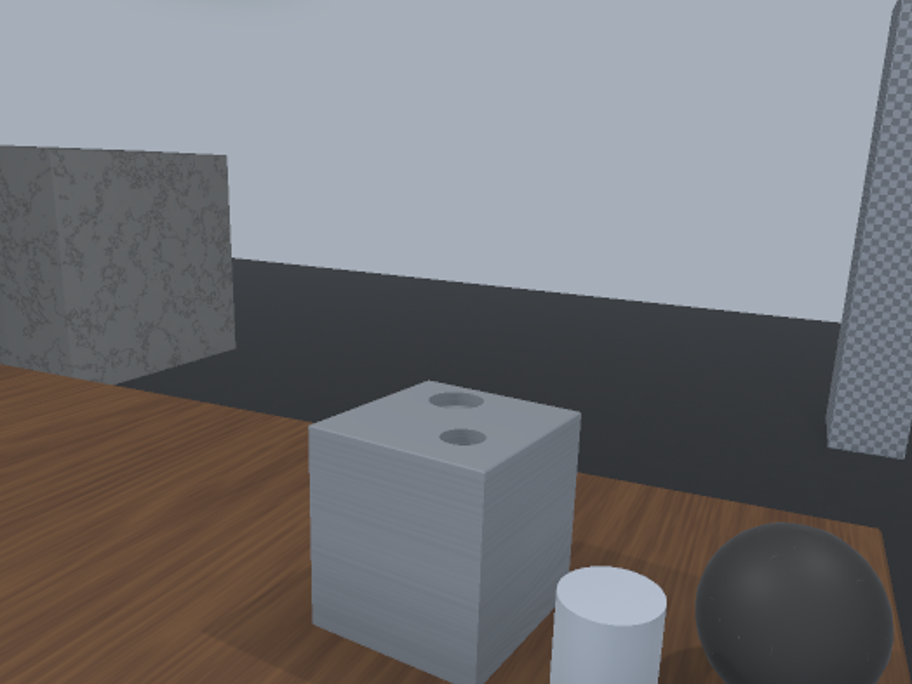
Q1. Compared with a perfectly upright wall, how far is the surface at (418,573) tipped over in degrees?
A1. 0

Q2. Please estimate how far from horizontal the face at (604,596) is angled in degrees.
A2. 0

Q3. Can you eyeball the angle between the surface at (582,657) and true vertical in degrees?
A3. 0

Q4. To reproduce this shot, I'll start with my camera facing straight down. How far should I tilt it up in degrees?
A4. 77

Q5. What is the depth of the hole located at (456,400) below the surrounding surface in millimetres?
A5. 5

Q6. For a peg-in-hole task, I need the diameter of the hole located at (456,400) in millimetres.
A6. 20

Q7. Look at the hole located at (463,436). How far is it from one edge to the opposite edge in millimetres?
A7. 15

